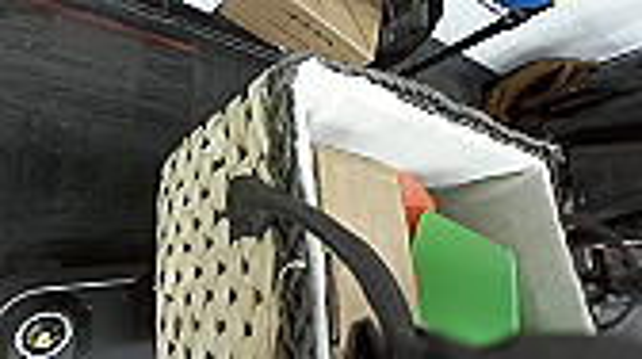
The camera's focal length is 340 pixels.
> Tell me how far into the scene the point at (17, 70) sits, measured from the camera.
66.6 cm
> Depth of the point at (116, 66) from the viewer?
77.3 cm
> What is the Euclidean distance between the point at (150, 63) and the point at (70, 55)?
15.9 cm
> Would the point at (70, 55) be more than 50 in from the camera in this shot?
no
